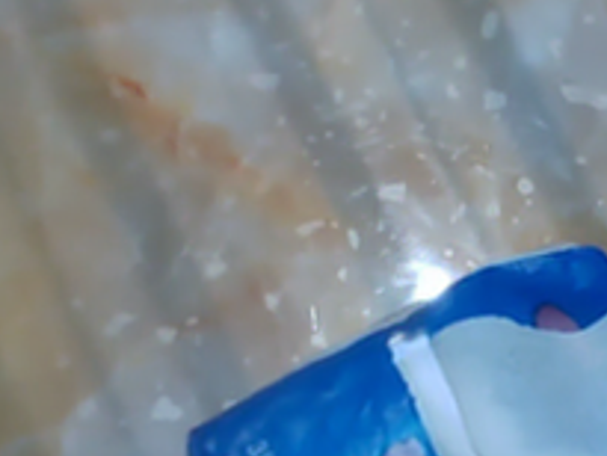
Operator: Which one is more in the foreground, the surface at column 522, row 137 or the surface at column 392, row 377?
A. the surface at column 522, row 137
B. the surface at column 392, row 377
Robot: B
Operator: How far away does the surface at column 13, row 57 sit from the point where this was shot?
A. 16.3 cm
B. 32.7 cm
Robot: B
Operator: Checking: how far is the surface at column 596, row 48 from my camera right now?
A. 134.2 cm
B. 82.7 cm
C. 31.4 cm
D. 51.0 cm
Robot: C
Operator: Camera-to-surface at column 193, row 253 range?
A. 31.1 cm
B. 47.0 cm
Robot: A
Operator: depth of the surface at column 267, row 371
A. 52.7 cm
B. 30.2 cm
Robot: B
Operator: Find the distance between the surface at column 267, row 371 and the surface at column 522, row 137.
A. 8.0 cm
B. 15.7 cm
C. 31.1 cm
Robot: A
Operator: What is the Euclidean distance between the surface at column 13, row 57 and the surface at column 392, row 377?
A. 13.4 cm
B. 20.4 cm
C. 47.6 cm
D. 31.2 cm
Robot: A
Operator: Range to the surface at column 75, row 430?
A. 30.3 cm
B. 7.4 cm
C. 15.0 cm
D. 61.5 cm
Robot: A
